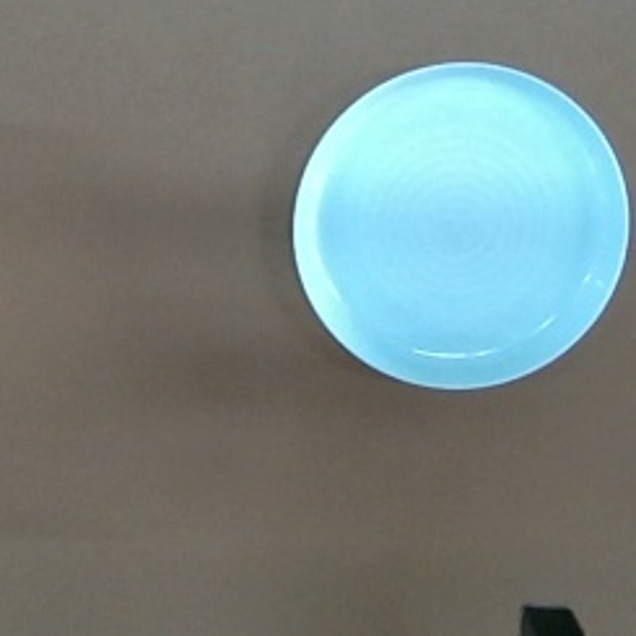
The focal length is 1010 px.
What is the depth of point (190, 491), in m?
0.617
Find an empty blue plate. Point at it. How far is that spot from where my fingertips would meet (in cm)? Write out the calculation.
Where the fingertips would meet: at (233, 629), depth ≈ 16.4 cm
Empty blue plate: at (463, 227), depth ≈ 56.8 cm
Forward = object depth − fingertip depth = 56.8 − 16.4 = 40.4 cm
Right of the fingertips ≈ 10.3 cm
Down from the fingertips ≈ -8.0 cm
Straight-line distance = √(forward² + right² + down²) = √(40.4² + 10.3² + (-8.0)²) = 42.5 cm
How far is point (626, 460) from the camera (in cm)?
60.2
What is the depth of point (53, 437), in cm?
61.2
